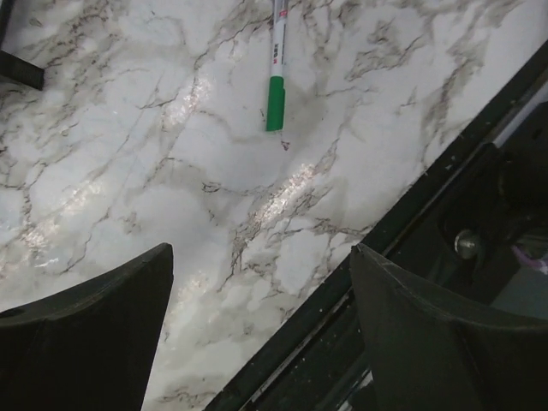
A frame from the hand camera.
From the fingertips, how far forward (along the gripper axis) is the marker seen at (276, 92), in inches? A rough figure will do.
6 in
